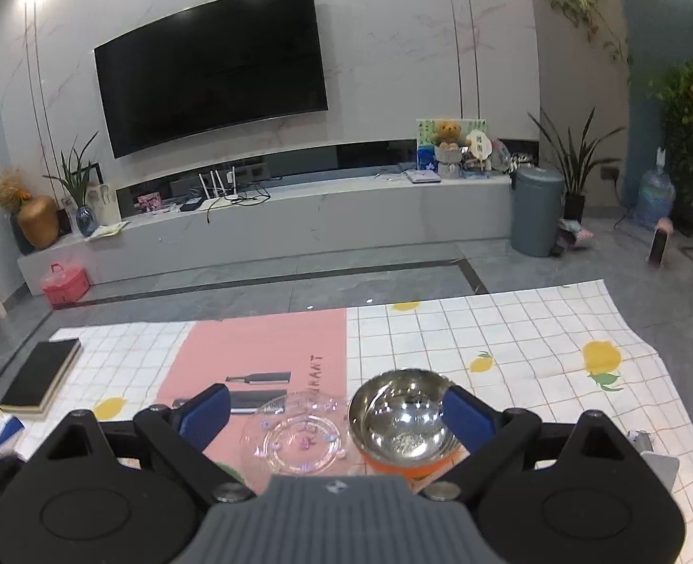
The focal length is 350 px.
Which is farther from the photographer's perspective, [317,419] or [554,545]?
[317,419]

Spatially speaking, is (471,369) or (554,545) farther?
(471,369)

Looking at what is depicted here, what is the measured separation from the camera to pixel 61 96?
1413 millimetres

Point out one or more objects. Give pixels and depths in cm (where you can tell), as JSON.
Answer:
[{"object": "glass plate", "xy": [296, 441]}, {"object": "orange bowl", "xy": [404, 426], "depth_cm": 35.5}, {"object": "checked cloth", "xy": [511, 345], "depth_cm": 49.6}]

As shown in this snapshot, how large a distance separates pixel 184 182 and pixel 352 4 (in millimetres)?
1290

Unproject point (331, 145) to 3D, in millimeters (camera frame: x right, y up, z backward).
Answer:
(-71, 693, -1736)

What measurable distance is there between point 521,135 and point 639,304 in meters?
1.081

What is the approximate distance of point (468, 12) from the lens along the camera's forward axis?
1.363 metres

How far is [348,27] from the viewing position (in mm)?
1422

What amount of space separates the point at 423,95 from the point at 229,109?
3.108ft

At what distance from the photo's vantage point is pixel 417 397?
0.365 metres

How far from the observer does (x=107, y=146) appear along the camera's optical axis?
1625 millimetres

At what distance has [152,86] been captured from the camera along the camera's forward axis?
142.2 cm

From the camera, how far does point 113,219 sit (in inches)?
69.72

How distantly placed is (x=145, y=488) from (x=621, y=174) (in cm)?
261.9

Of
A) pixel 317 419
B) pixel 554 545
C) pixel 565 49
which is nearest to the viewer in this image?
pixel 554 545

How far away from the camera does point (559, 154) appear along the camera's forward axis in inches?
65.89

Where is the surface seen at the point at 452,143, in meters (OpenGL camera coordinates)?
(0.523, 0.683, -1.626)
